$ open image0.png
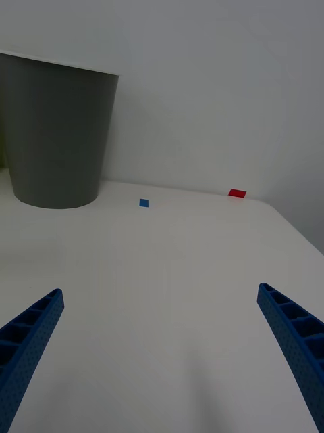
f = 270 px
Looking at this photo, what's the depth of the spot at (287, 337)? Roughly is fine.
108 mm.

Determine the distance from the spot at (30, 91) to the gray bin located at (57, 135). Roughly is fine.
Best guess: 66 mm.

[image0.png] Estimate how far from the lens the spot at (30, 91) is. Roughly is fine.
Roughly 361 mm from the viewpoint.

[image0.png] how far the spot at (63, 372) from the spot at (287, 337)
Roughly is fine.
About 190 mm, straight-line.

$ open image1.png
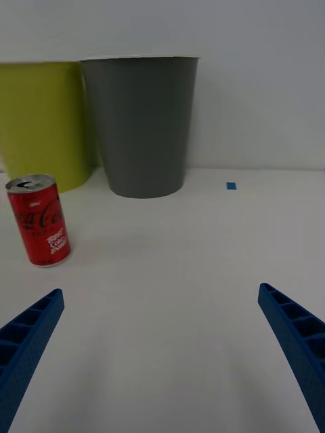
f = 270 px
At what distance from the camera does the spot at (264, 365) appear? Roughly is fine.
About 211 mm.

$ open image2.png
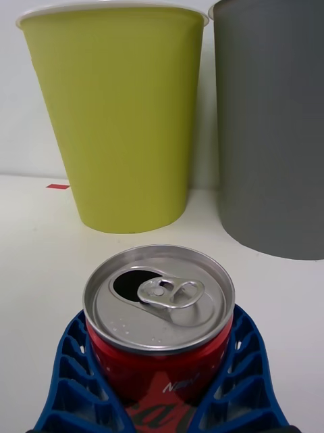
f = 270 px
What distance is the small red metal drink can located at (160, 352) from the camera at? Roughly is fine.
About 83 mm.

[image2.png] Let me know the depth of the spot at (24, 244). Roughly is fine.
Maybe 322 mm.

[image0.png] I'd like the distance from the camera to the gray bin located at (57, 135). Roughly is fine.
400 mm or so.

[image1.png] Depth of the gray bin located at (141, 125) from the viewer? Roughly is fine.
I'd estimate 420 mm.

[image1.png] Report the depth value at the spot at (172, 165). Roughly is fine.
Looks like 478 mm.

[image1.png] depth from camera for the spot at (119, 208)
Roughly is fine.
461 mm or so.

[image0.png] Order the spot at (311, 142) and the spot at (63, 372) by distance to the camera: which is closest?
The closer one is the spot at (63, 372).

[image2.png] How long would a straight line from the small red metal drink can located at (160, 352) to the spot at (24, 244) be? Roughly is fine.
roughly 291 mm

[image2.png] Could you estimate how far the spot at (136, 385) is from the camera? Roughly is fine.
It's 91 mm away.

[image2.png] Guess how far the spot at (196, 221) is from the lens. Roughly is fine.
That's 356 mm.

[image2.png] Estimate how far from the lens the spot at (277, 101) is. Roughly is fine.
Looks like 209 mm.

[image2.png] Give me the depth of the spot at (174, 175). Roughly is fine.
That's 326 mm.

